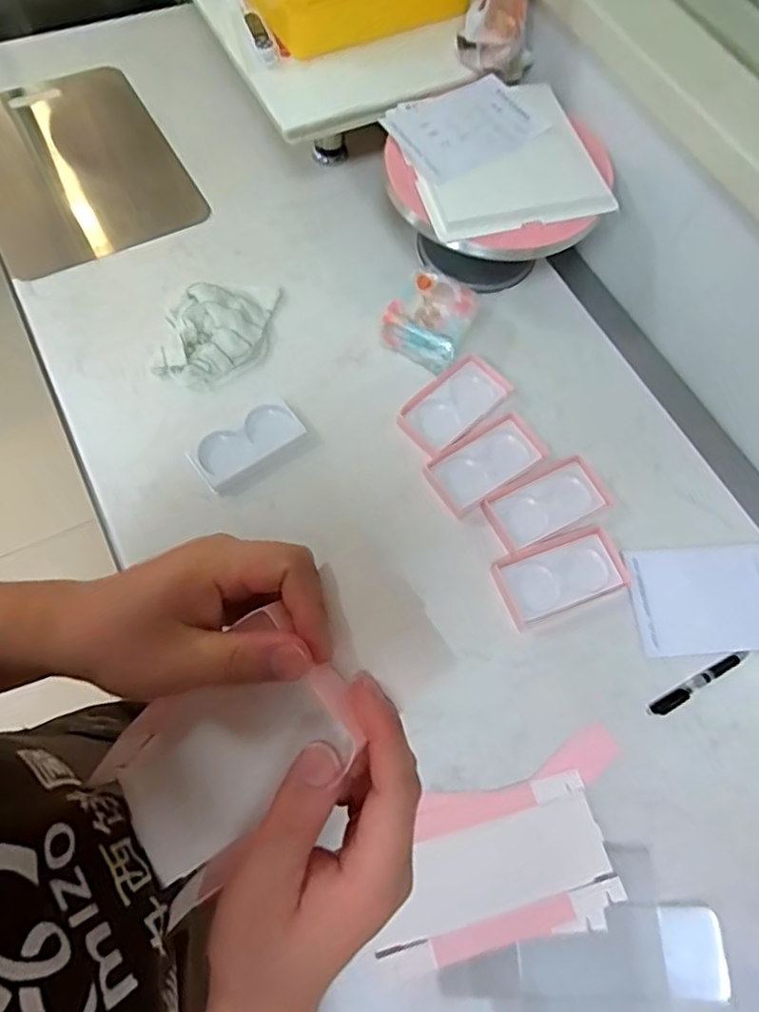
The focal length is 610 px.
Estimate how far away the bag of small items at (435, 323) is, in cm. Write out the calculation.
Edge pixels: (449, 278), (409, 360)
Physical size ≈ 12.5 cm
Size in the image = √((449 − 409)² + (360 − 278)²) = 91 px
Depth = focal length × physical size / size in the image = 610 × 12.5 / 91 = 83.8 cm
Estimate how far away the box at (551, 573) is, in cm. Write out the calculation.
Edge pixels: (502, 598), (617, 550)
Physical size ≈ 15.0 cm
Size in the image = √((617 − 502)² + (598 − 550)²) = 125 px
Depth = focal length × physical size / size in the image = 610 × 15.0 / 125 = 73.2 cm
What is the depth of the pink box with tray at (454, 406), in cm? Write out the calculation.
Edge pixels: (411, 439), (494, 369)
Physical size ≈ 14.5 cm
Size in the image = √((494 − 411)² + (439 − 369)²) = 109 px
Depth = focal length × physical size / size in the image = 610 × 14.5 / 109 = 81.1 cm
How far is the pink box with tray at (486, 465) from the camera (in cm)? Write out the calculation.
Edge pixels: (438, 495), (529, 430)
Physical size ≈ 14.3 cm
Size in the image = √((529 − 438)² + (495 − 430)²) = 112 px
Depth = focal length × physical size / size in the image = 610 × 14.3 / 112 = 77.9 cm
